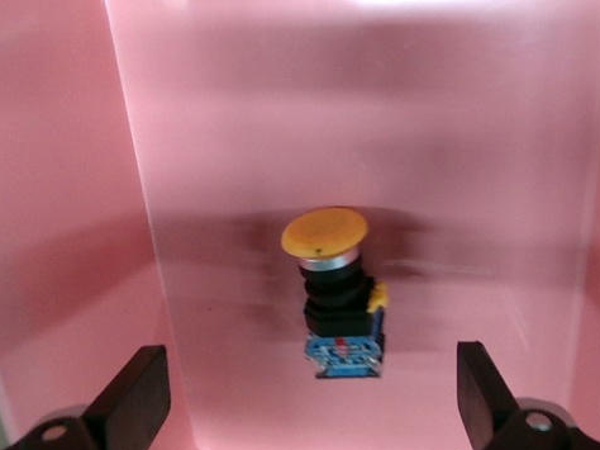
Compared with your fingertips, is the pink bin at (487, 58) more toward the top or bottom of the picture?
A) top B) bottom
A) top
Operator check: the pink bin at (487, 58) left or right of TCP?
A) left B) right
B) right
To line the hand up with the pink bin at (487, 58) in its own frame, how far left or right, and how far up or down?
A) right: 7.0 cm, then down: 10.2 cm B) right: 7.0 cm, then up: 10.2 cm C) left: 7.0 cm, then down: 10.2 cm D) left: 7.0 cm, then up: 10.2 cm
B) right: 7.0 cm, then up: 10.2 cm
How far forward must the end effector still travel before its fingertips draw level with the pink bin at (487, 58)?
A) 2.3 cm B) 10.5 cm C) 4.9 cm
C) 4.9 cm
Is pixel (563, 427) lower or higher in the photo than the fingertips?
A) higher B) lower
B) lower
